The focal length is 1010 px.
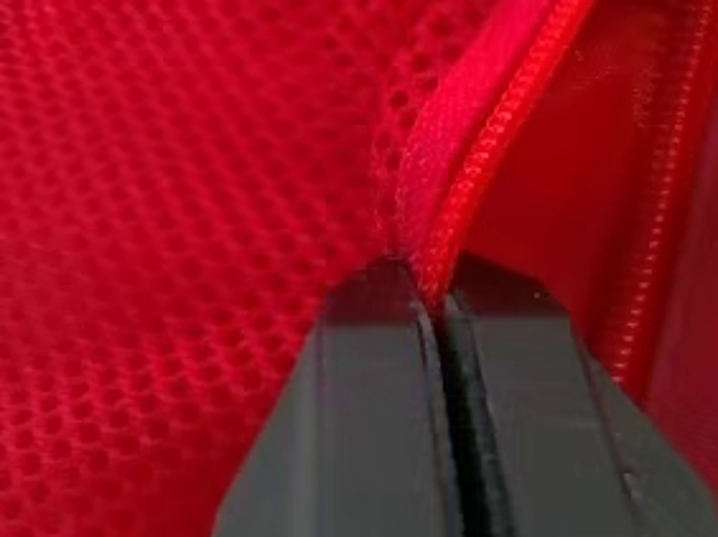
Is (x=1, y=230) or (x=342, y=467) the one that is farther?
(x=1, y=230)

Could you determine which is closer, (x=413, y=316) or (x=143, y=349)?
(x=413, y=316)

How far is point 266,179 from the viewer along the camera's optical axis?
11.6cm

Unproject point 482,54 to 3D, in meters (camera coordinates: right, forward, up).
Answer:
(0.013, 0.107, 0.023)

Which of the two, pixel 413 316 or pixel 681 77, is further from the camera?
pixel 681 77

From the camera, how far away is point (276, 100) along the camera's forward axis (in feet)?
0.393

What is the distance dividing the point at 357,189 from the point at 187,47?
32 mm

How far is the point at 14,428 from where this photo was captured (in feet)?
0.369

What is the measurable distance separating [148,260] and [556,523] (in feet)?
0.222

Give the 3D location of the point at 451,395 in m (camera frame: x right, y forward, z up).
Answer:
(0.007, 0.077, -0.009)

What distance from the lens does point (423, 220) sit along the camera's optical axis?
0.095m

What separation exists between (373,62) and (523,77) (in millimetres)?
24

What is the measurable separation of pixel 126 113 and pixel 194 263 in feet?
0.077

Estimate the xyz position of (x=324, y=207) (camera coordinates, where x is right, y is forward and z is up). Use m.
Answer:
(-0.004, 0.113, 0.007)

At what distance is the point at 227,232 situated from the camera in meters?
0.115

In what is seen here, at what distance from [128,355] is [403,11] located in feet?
0.169

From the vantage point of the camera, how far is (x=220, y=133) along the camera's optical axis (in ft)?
0.392

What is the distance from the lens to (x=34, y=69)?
131 mm

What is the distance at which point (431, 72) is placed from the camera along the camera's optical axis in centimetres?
11.3

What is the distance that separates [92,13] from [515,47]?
0.061 metres

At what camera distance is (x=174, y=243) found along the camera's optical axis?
0.382 ft
